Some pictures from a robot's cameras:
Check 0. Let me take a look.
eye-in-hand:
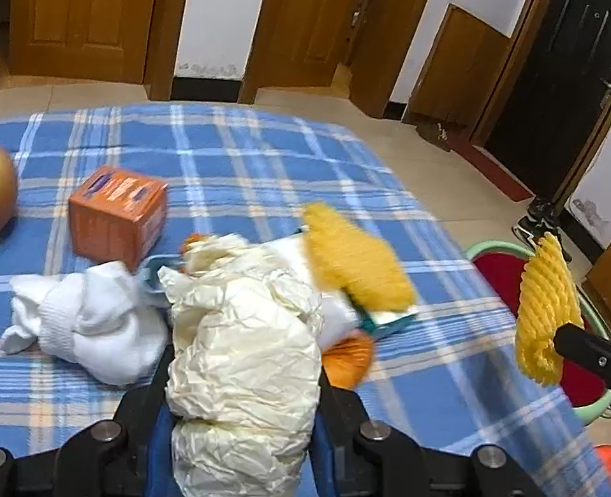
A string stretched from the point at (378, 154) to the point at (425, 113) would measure 0.9 metres.
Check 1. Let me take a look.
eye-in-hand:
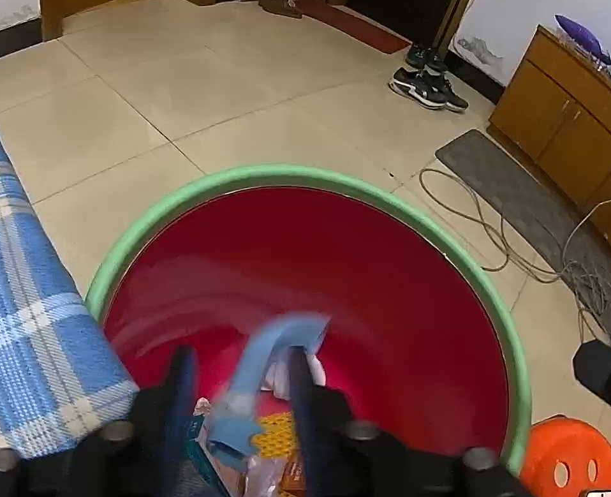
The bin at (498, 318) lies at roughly 0.2 metres from the camera.
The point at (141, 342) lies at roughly 0.2 metres from the camera.
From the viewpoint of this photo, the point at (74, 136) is 1.0 metres away.
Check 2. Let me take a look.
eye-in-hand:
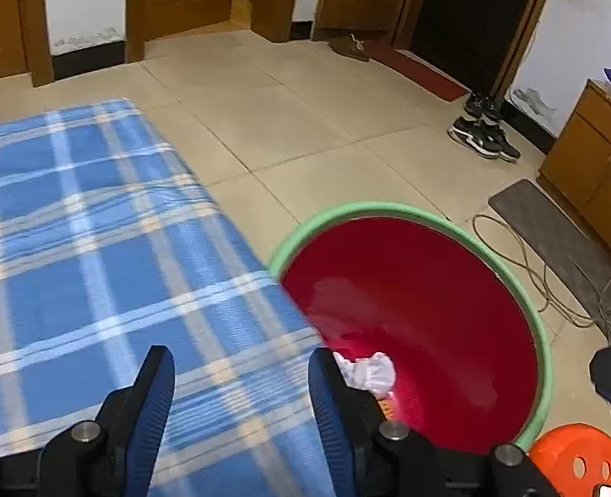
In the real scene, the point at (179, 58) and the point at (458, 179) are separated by 1.4 metres, point to point.
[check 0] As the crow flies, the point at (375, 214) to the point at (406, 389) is 0.2 metres.
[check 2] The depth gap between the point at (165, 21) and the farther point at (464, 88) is 0.6 metres.
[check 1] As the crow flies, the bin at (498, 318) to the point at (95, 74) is 1.5 metres.
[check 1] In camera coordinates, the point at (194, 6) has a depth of 1.8 metres.
